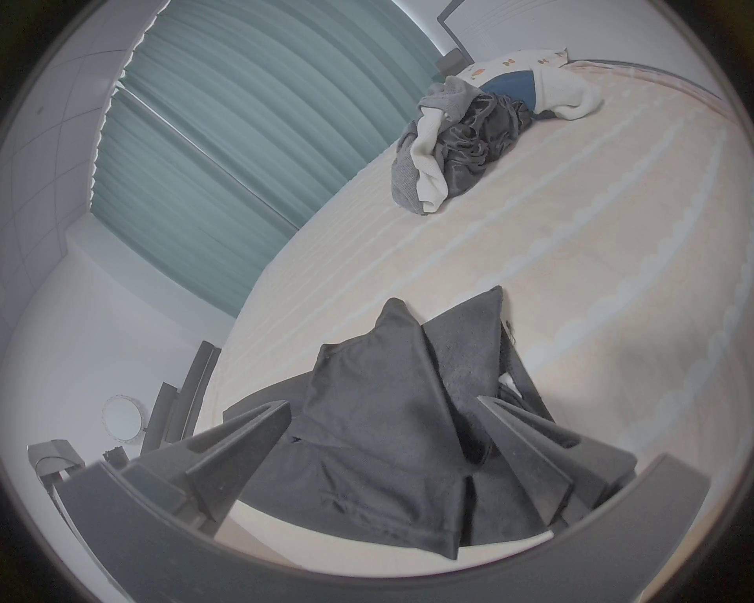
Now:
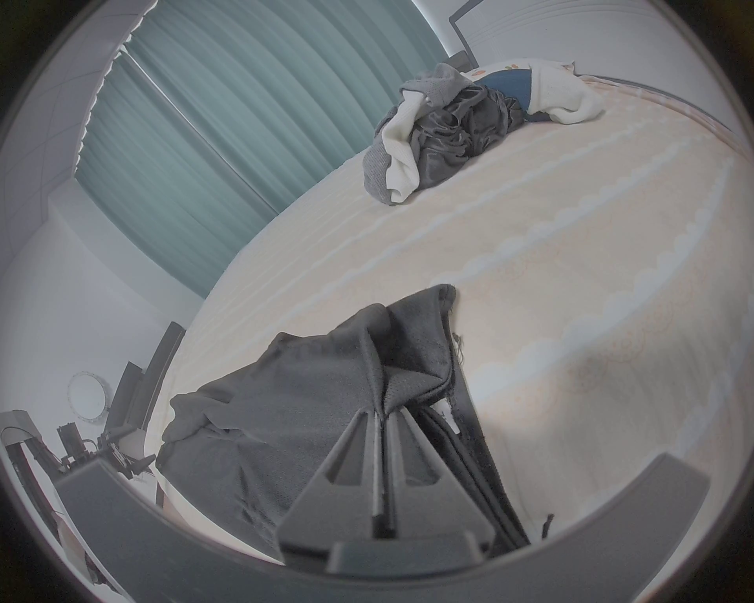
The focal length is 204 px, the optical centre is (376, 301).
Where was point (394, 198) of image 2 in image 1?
[426, 208]
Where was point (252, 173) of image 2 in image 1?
[268, 193]
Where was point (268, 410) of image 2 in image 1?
[344, 408]
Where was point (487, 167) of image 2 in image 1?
[507, 172]
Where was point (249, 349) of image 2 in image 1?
[305, 359]
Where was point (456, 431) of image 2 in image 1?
[519, 396]
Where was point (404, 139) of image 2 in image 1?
[429, 153]
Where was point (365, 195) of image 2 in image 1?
[394, 206]
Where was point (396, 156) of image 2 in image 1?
[424, 169]
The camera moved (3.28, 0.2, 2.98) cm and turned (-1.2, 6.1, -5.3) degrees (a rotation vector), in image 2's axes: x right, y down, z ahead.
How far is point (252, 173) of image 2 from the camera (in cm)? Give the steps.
In image 1: (268, 193)
Lens distortion: too large to triangulate
Depth by eye ≈ 125.0 cm
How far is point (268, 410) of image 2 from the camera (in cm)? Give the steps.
In image 1: (344, 408)
Lens distortion: too large to triangulate
Depth by eye ≈ 14.9 cm
